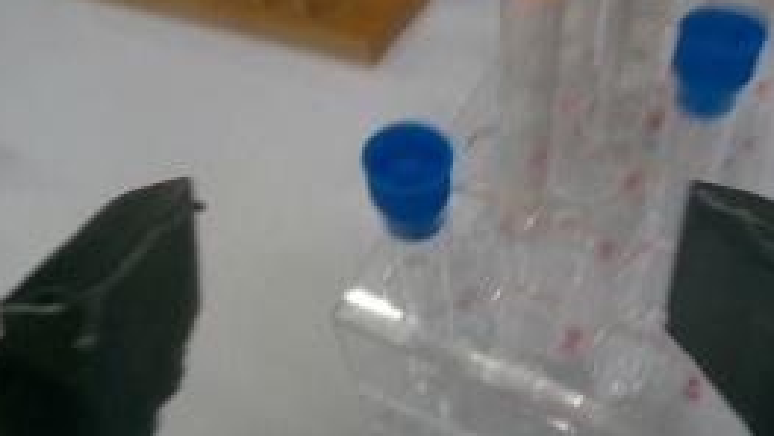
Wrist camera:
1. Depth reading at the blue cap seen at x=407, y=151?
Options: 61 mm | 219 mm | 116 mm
116 mm
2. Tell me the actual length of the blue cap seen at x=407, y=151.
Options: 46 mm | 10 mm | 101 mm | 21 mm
21 mm
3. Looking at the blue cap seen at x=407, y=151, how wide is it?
14 mm
